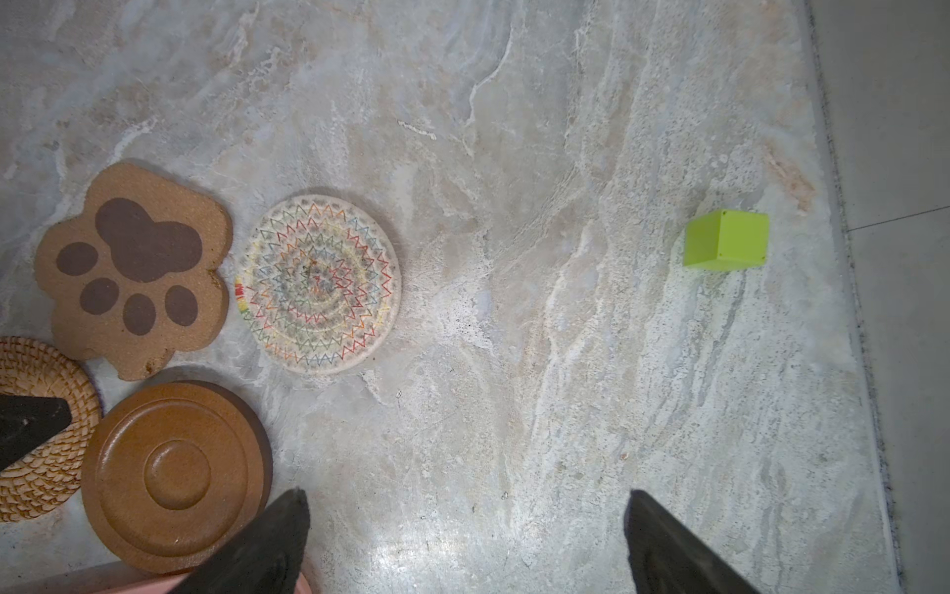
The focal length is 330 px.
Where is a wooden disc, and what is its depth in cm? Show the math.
Location: (176, 465)
Opposite edges: (99, 536), (248, 406)
Size in pixels = √((248 - 99)² + (536 - 406)²) = 198 px
Physical size ≈ 12.0 cm
Depth = focal length · physical size / size in pixels = 330 · 12.0 / 198 = 20.0 cm
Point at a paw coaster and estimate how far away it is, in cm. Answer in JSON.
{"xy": [126, 263], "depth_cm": 21.6}
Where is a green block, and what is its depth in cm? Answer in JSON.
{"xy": [727, 236], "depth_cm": 20.3}
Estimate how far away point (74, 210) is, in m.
0.221
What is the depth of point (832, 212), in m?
0.237
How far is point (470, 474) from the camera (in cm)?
22.6
